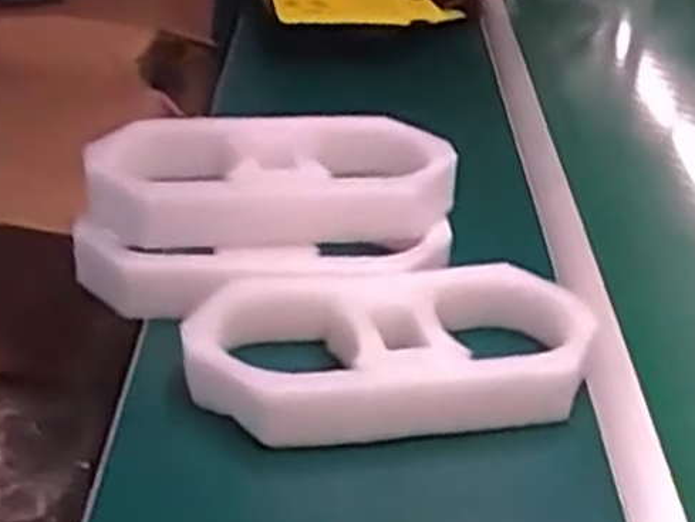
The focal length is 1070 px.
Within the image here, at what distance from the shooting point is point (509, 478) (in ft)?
2.336

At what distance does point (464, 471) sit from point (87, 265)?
13.27 inches

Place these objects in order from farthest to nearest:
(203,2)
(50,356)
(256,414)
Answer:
1. (203,2)
2. (50,356)
3. (256,414)

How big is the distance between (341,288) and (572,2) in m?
0.975

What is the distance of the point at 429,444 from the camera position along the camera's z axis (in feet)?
2.407

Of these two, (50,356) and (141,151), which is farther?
(50,356)

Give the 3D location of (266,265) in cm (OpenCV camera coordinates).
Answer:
(-6.1, 0.3, 81.7)

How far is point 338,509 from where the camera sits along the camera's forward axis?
0.679 m

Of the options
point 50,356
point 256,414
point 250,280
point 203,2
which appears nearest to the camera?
point 256,414

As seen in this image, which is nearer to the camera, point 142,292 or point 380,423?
point 380,423

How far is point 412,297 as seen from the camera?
0.821 m

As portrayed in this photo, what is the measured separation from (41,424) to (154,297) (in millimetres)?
303

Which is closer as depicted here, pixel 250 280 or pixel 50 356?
pixel 250 280

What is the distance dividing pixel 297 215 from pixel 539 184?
955 millimetres

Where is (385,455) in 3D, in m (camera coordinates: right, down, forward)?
(0.026, 0.132, 0.726)

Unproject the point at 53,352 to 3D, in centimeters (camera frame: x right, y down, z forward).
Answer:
(-27.3, 8.5, 100.6)

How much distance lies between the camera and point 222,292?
31.07 inches

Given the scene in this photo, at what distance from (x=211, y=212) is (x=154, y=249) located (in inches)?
2.03

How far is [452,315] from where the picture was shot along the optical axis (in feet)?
2.739

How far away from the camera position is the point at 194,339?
29.12 inches

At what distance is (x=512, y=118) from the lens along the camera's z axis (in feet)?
5.306

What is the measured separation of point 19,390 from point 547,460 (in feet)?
1.875

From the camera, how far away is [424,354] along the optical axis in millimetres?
738
